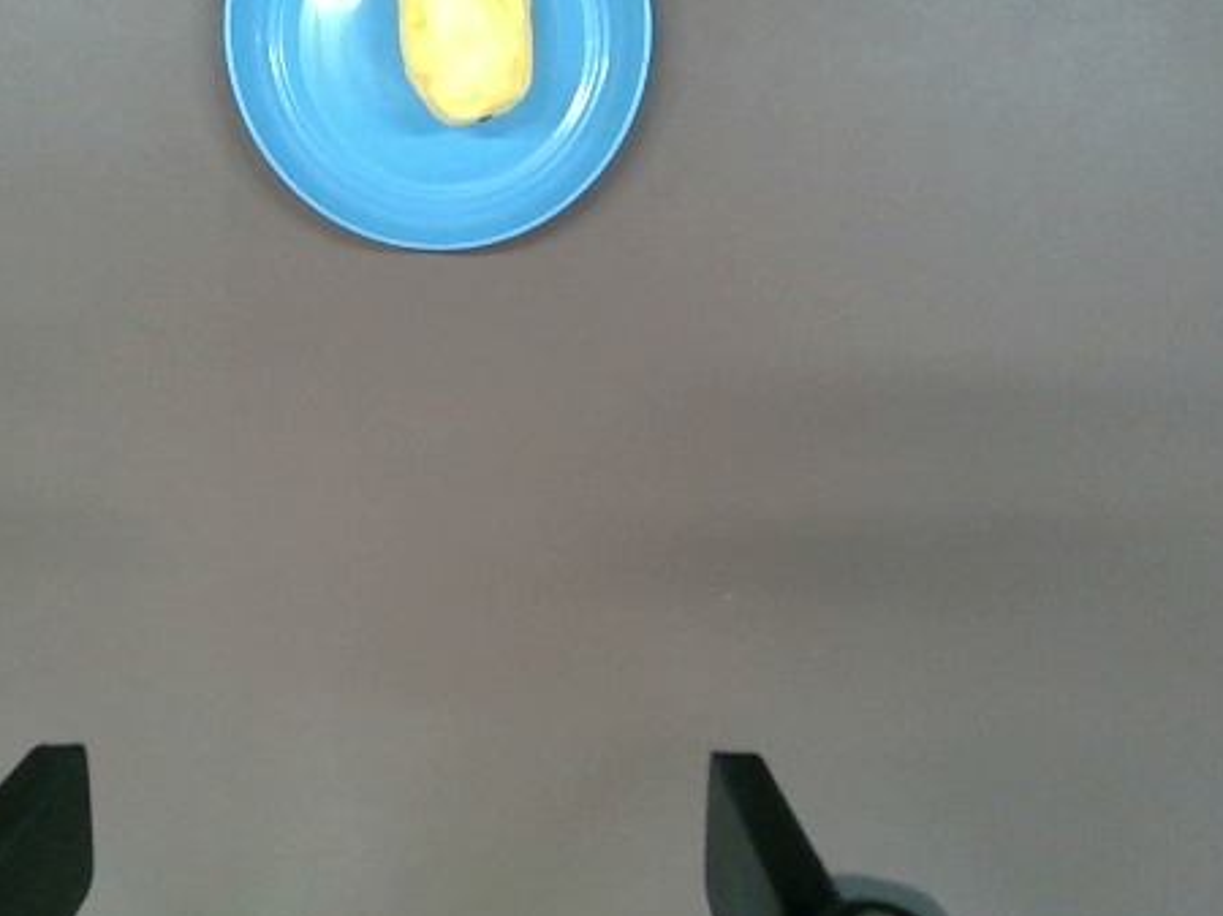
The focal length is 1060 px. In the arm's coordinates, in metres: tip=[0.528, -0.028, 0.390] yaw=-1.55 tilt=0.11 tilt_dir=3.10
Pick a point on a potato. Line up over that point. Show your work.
Potato: at (463, 23)
Spot straight below the gripper: (453, 341)
Offset right in the image: about 0.008 m
Offset up in the image: about 0.151 m
Image right, in the arm's axes = (cos(yaw), sin(yaw)) = (cos(-1.55), sin(-1.55)) = (0.021, -1.000)
Image up, in the arm's axes = (-sin(yaw), cos(yaw)) = (1.000, 0.021)
Move = offset right * image right + offset up * image up = 0.008 * (0.021, -1.000) + 0.151 * (1.000, 0.021) = (0.151, -0.005) m
Goal = tip + move = (0.528, -0.028) + (0.151, -0.005) = (0.679, -0.033) m
Distance to move = sqrt(0.151^2 + (-0.005)^2) = 0.151 m
Lined up already (within 0.02 m)? 0.151 >= 0.02, so no
